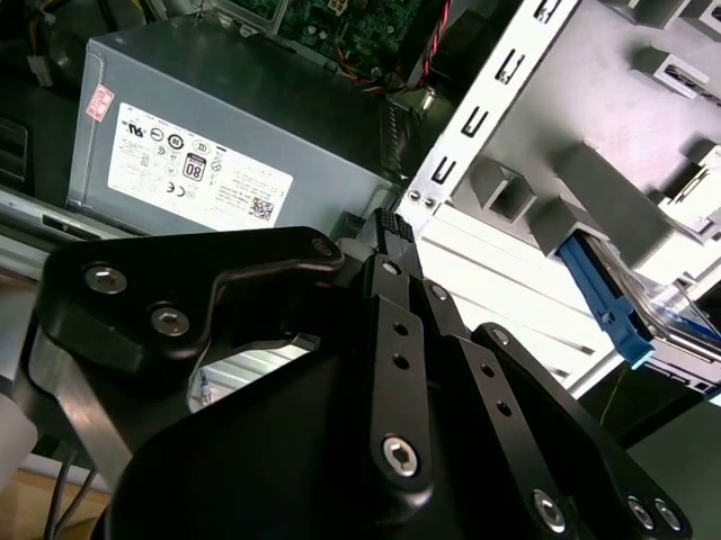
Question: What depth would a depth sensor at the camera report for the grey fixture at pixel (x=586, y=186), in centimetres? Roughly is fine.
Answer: The camera is 31 cm from the grey fixture at pixel (x=586, y=186).

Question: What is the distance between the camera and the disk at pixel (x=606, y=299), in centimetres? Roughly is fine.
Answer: Around 29 cm.

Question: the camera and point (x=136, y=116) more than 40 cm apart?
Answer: No.

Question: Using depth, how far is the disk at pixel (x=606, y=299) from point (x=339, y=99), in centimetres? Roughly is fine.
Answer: Best guess: 21 cm.

